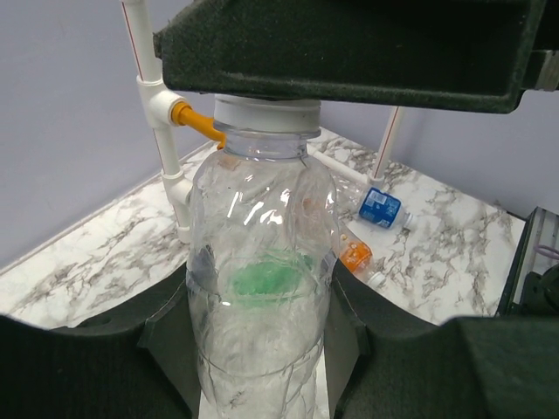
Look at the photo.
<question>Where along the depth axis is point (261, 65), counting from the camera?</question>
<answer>It's 7.8 cm away.</answer>
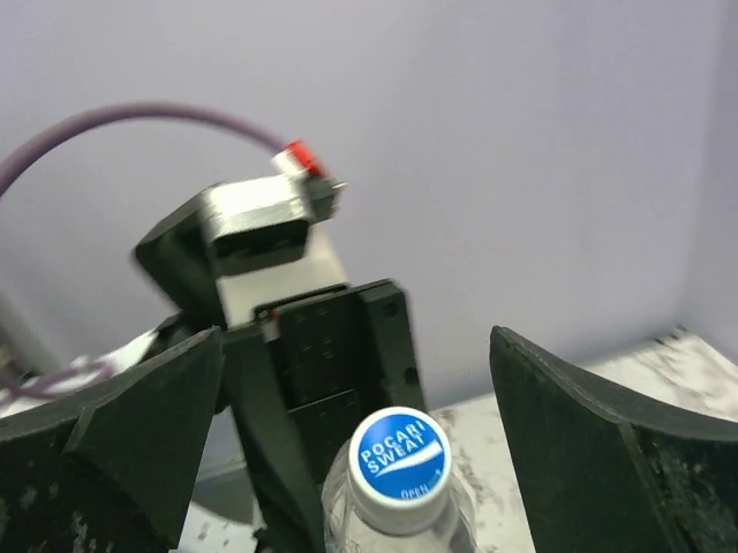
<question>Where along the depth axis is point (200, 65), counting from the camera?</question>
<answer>It's 51.9 cm away.</answer>
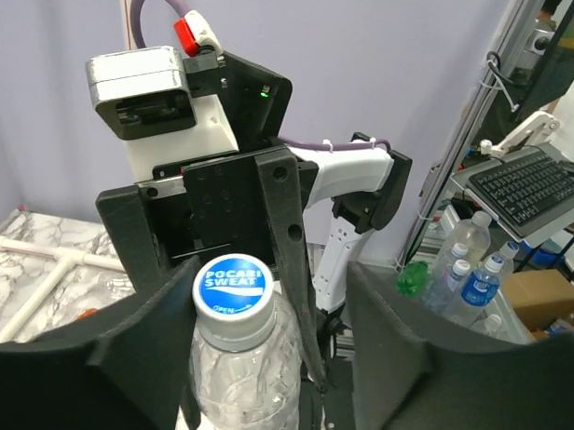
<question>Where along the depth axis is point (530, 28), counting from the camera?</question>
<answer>It's 63.6 cm away.</answer>
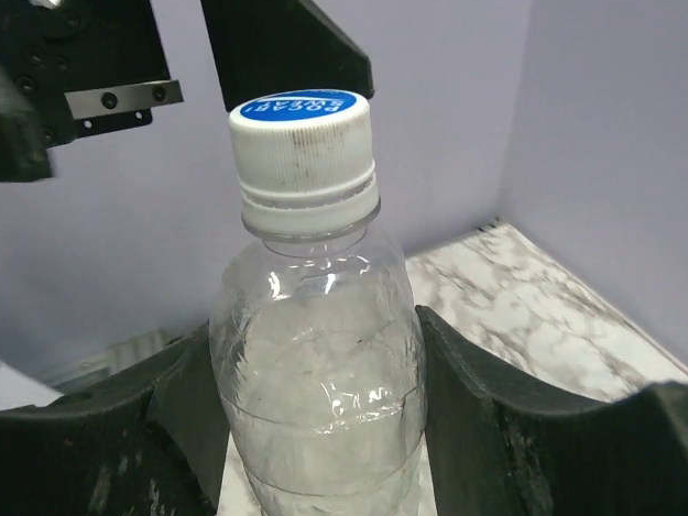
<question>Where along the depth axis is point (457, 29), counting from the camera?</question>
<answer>It's 66.1 cm away.</answer>
